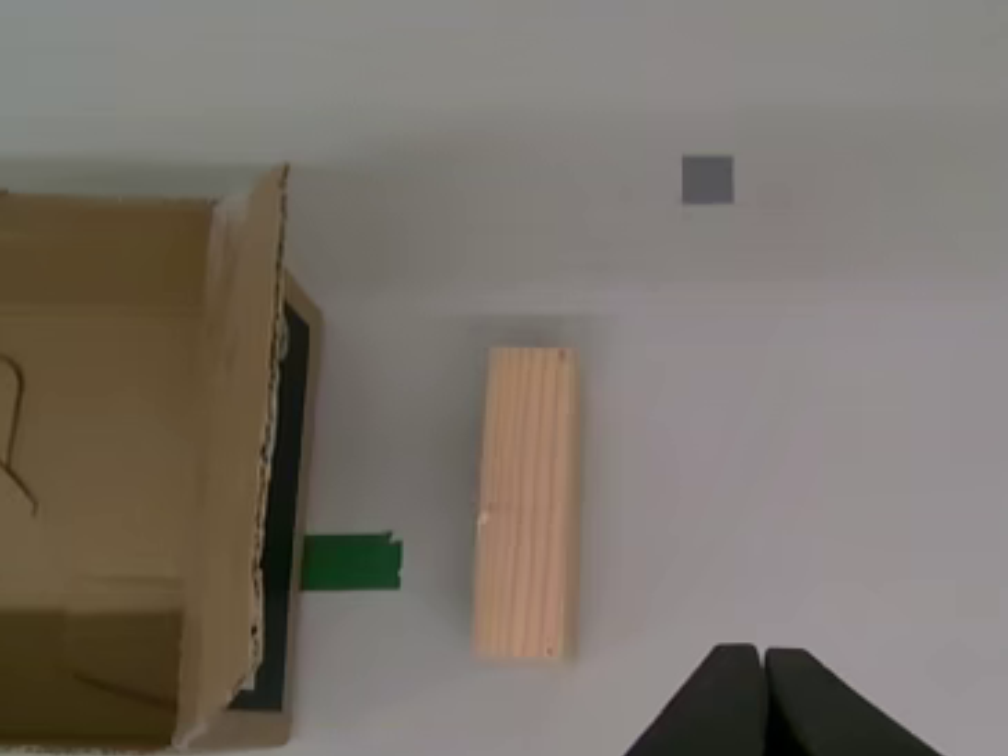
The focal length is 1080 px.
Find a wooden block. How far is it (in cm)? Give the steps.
Pixel: (526, 544)
Edge pixels: (527, 349), (527, 660)
Size in the image = 660 - 349 = 311 px
True size: about 12.4 cm
Depth = focal length * true size / size in the image = 1080 * 12.4 / 311 = 43.1 cm
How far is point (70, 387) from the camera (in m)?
0.48
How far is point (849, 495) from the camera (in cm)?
48.3
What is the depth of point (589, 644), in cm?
46.9
